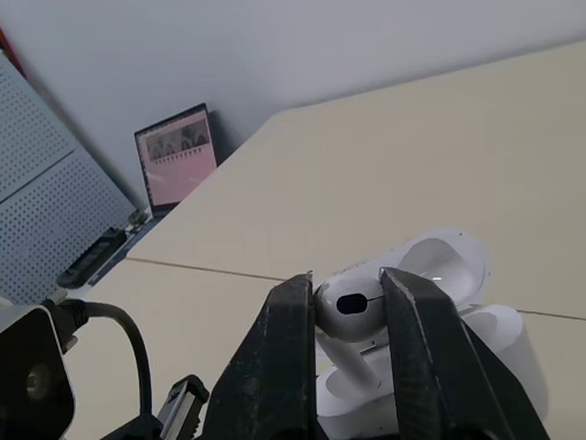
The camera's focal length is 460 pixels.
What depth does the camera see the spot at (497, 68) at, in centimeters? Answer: About 59.5 centimeters
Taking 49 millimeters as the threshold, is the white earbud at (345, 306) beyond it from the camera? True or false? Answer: True
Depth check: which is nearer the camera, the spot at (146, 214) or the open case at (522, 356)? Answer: The open case at (522, 356)
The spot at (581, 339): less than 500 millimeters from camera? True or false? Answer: True
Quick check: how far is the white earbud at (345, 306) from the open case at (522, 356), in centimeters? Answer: About 3.9 centimeters
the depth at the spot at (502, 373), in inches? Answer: About 2.5 inches
